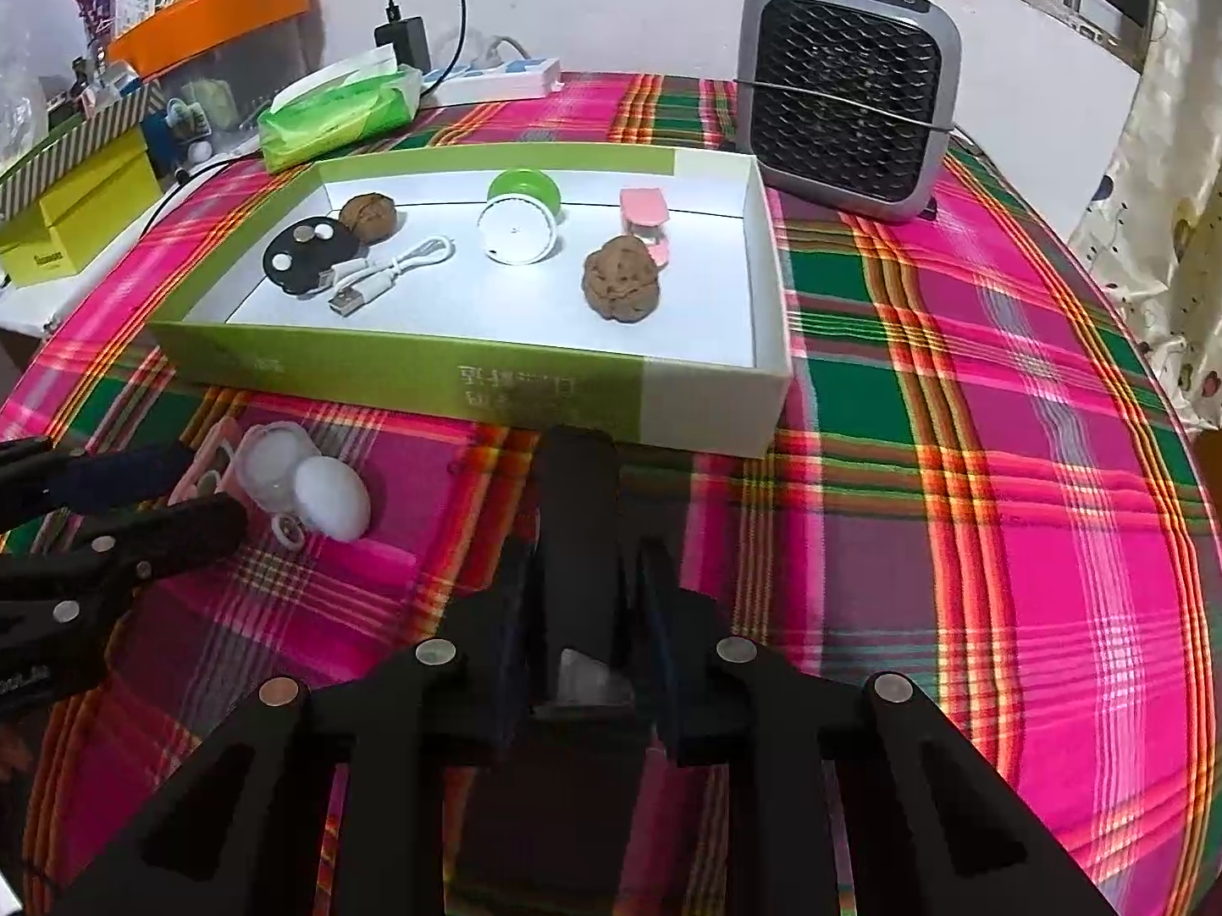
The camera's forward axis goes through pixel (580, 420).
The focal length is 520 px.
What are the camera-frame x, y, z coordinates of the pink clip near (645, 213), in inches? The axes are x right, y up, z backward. (1.1, 3.2, -7.6)
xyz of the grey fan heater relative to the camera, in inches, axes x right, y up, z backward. (5.1, 6.7, -7.1)
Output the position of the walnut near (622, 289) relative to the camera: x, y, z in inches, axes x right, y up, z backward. (0.6, 1.7, -6.7)
